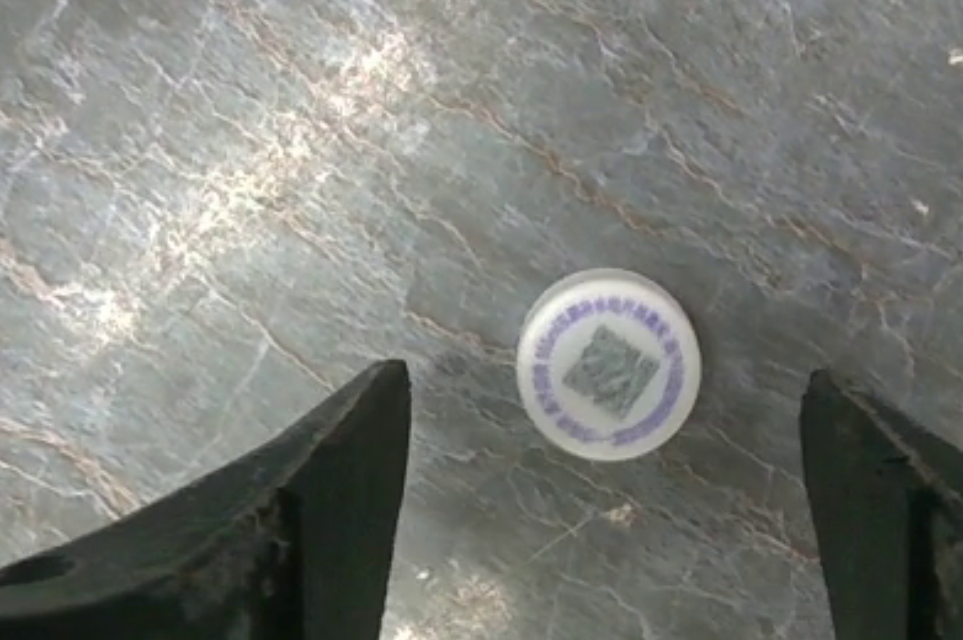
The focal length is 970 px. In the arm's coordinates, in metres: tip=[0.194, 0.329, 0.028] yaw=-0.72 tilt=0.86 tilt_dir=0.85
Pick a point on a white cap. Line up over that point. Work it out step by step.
White cap: at (609, 350)
Where the gripper would land: (605, 380)
Offset right in the image ≈ 0.001 m
Offset up in the image ≈ 0.005 m
Image right, in the arm's axes = (cos(yaw), sin(yaw)) = (cos(-0.72), sin(-0.72)) = (0.752, -0.659)
Image up, in the arm's axes = (-sin(yaw), cos(yaw)) = (0.659, 0.752)
Move = offset right * image right + offset up * image up = 0.001 * (0.752, -0.659) + 0.005 * (0.659, 0.752) = (0.004, 0.003) m
Goal = tip + move = (0.194, 0.329) + (0.004, 0.003) = (0.198, 0.332) m
Length of the move = sqrt(0.004^2 + 0.003^2) = 0.005 m
Lined up already (within 0.02 m)? 0.005 < 0.02, so yes
